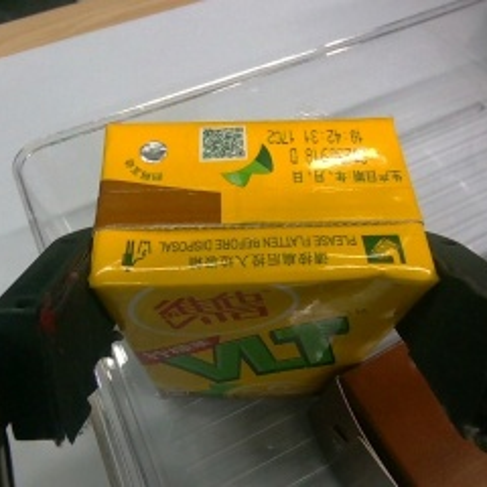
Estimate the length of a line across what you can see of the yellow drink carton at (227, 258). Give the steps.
Real span ≈ 5.6 cm
Endpoints: (93, 261), (428, 255)
Span in the image = sqrt((428 - 93)^2 + (261 - 255)^2) = 335 px
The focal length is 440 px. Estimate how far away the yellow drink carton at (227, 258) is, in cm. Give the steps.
Depth = focal length * real span / span in the image = 440 * 5.6 / 335 = 7.4 cm
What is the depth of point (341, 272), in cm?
7.2
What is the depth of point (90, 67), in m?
0.292
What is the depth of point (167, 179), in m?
0.080
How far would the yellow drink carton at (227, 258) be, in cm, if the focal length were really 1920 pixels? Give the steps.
Depth = focal length * real span / span in the image = 1920 * 5.6 / 335 = 32.1 cm
